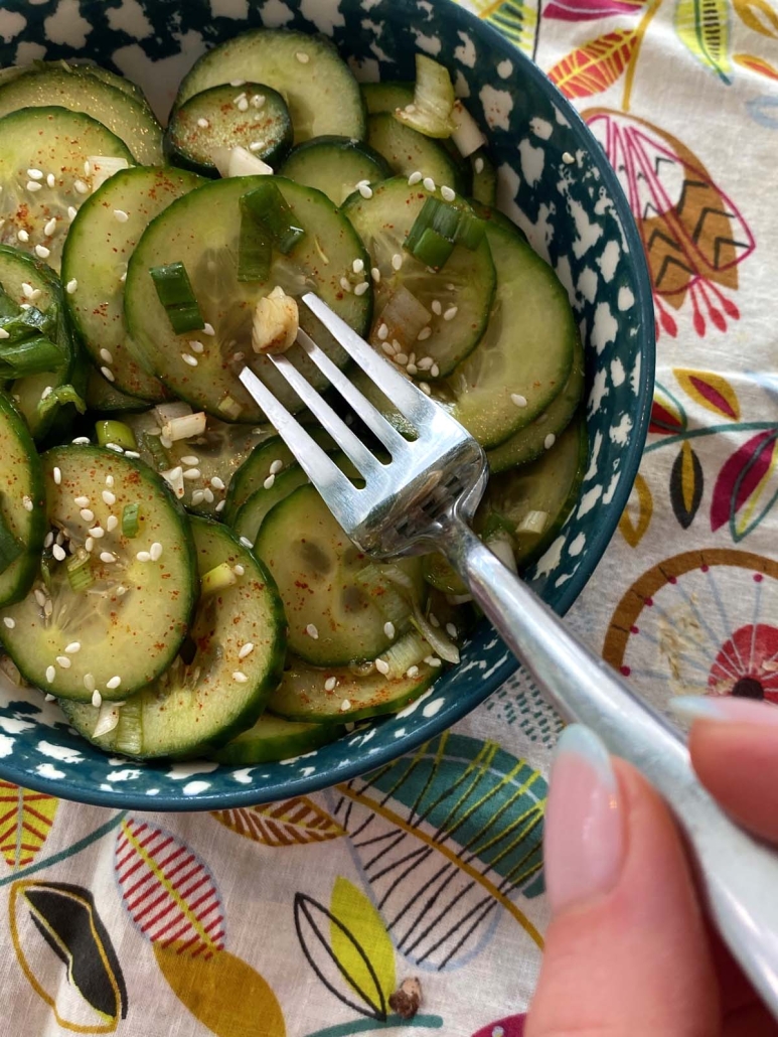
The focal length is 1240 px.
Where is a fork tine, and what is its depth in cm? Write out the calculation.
Position in the image: (375, 365)
Edges: (304, 295), (431, 420)
Size in the image = √((431 − 304)² + (420 − 295)²) = 178 px
Physical size ≈ 3.3 cm
Depth = focal length × physical size / size in the image = 1240 × 3.3 / 178 = 23.0 cm
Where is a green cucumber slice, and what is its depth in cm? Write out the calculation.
Position in the image: (239, 297)
Edges: (147, 365), (340, 213)
Size in the image = √((340 − 147)² + (365 − 213)²) = 246 px
Physical size ≈ 4.6 cm
Depth = focal length × physical size / size in the image = 1240 × 4.6 / 246 = 23.2 cm
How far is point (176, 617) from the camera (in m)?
0.227
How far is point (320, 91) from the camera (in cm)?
24.9
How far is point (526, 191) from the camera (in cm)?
24.9
